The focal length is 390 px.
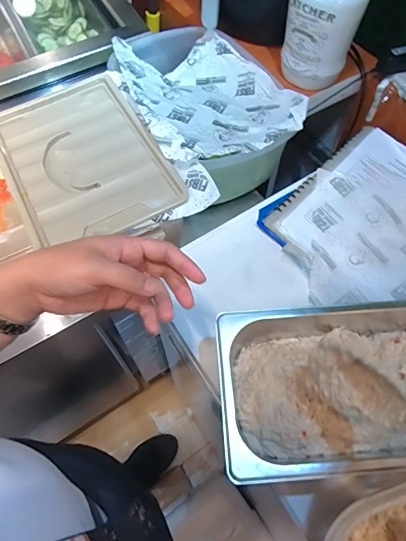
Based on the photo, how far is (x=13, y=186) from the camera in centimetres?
58.2

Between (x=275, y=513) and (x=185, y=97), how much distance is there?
2.987ft

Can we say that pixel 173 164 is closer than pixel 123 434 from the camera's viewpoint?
Yes

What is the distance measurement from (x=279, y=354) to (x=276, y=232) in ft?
0.716

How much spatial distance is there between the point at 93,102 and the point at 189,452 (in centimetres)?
104.3

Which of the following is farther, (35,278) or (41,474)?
(35,278)

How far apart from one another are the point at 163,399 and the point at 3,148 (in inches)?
37.53

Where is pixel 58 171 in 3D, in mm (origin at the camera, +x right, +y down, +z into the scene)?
(-220, -152, 593)

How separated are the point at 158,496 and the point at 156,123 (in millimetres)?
1076

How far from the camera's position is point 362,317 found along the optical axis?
1.713 ft

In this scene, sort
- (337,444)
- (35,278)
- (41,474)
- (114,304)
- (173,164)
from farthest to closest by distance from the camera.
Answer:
(173,164) → (337,444) → (114,304) → (35,278) → (41,474)

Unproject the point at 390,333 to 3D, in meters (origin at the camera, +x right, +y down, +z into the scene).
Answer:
(0.240, 0.080, 0.512)

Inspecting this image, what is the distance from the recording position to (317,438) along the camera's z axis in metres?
0.449

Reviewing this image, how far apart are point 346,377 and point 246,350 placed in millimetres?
141

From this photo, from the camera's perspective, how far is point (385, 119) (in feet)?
2.425

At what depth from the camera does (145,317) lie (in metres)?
0.367

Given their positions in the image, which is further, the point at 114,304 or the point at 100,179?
the point at 100,179

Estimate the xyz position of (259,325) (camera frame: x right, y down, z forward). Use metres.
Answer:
(0.074, 0.070, 0.517)

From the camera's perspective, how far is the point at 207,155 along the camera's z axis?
57.0cm

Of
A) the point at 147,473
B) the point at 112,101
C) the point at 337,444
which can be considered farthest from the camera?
the point at 147,473

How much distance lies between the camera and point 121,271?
1.081 feet

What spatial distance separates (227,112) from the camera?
67.7 cm

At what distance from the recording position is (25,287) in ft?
1.082
